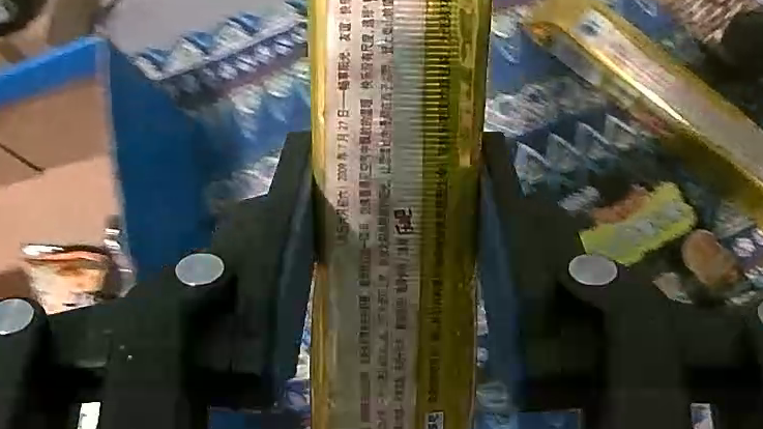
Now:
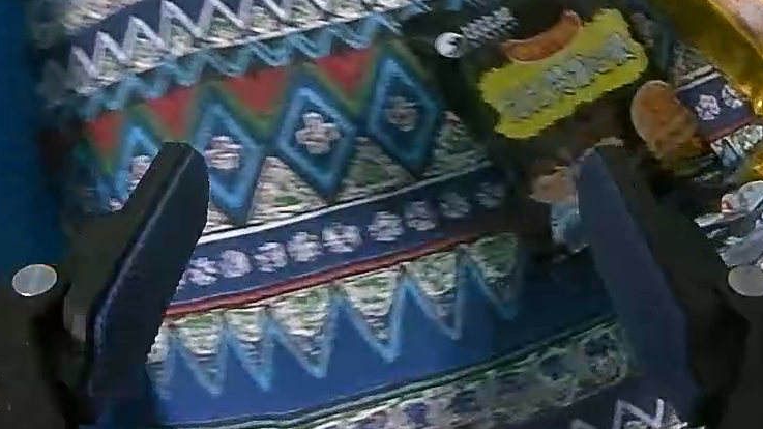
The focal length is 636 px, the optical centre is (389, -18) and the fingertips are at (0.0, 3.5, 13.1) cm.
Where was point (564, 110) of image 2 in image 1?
[636, 257]
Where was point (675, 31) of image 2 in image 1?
[717, 194]
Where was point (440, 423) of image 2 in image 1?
out of view
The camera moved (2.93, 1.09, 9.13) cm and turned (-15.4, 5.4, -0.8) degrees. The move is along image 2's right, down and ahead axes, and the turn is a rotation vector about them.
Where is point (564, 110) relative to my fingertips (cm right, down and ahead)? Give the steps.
In image 1: (636, 257)
Lens distortion: too large to triangulate
Estimated depth ≈ 21.6 cm
Right of the camera ≈ 6.2 cm
Down from the camera ≈ 4.5 cm
Offset = (right, down, depth) − fingertips = (6.2, 4.5, 21.6) − (0.0, 3.5, 13.1) = (6.2, 1.0, 8.5) cm
Between the fingers? no
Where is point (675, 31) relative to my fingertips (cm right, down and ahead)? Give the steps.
In image 1: (717, 194)
Lens distortion: too large to triangulate
Estimated depth ≈ 25.3 cm
Right of the camera ≈ 12.3 cm
Down from the camera ≈ 2.1 cm
Offset = (right, down, depth) − fingertips = (12.3, 2.1, 25.3) − (0.0, 3.5, 13.1) = (12.3, -1.4, 12.2) cm
Between the fingers? no
